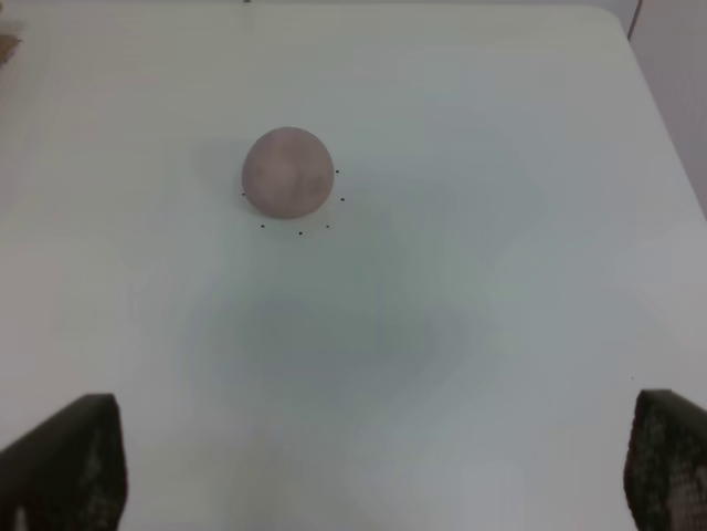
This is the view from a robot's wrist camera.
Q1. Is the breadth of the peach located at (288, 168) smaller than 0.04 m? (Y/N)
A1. N.

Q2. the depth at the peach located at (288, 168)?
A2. 46.2 cm.

